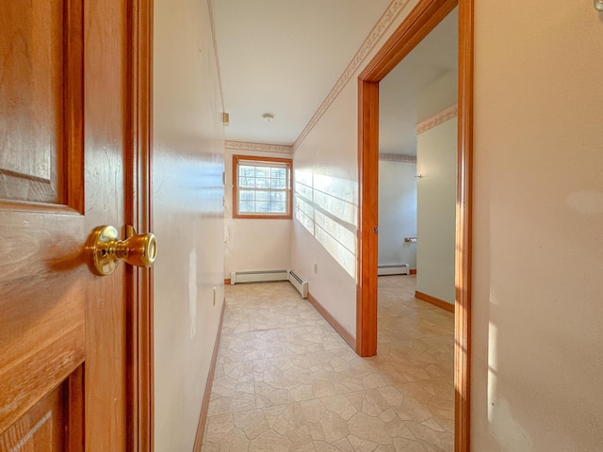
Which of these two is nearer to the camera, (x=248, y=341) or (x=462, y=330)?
(x=462, y=330)

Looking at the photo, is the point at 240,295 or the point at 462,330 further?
the point at 240,295

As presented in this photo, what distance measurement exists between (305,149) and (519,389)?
314cm

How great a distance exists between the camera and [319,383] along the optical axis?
1563 millimetres

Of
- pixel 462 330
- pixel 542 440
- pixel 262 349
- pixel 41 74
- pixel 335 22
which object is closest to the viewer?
pixel 41 74

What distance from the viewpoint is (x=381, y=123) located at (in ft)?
11.0

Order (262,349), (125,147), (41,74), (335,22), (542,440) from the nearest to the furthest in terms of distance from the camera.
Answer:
(41,74)
(125,147)
(542,440)
(335,22)
(262,349)

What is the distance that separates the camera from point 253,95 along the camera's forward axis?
8.54ft

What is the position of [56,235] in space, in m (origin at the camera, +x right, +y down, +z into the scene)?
(-0.29, 0.01, 0.29)

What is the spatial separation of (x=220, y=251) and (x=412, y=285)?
3202 millimetres

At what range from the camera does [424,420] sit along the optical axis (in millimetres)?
1289

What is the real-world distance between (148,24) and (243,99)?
2.40 m

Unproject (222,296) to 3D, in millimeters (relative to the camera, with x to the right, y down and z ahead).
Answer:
(-851, 759, 2619)

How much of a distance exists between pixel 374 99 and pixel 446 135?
1.55 meters

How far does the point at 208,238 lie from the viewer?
1.52 meters

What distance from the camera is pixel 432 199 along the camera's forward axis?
3.13 meters

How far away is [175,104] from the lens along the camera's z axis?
2.54ft

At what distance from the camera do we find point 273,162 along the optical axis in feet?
13.6

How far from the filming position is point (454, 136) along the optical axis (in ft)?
9.09

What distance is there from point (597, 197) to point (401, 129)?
3227mm

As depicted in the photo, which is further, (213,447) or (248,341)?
(248,341)

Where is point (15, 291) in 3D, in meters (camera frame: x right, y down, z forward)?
(-0.28, 0.06, 0.23)

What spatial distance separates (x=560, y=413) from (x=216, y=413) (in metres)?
1.45
